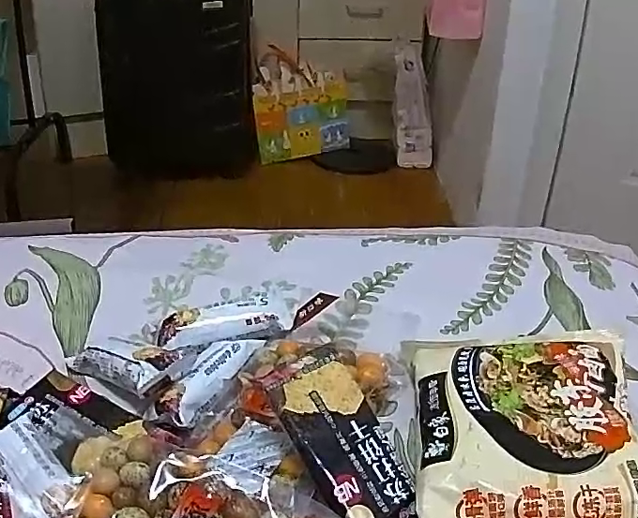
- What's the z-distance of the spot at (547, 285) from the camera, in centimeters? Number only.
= 59.5
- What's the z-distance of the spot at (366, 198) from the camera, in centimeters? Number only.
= 176.6
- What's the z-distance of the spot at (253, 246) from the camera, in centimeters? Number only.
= 65.1
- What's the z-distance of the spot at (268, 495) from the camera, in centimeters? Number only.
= 36.2
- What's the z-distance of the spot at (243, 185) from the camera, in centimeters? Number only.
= 180.7
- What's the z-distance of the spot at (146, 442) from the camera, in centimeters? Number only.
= 40.2
